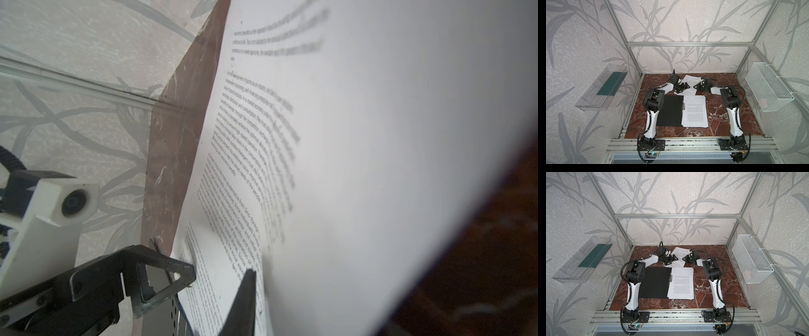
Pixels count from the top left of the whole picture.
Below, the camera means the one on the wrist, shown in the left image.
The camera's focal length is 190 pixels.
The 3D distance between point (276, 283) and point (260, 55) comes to 127 mm.
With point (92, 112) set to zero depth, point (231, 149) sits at -398 mm.
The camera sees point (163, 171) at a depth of 357 mm.
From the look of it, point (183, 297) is 211 mm from the camera.
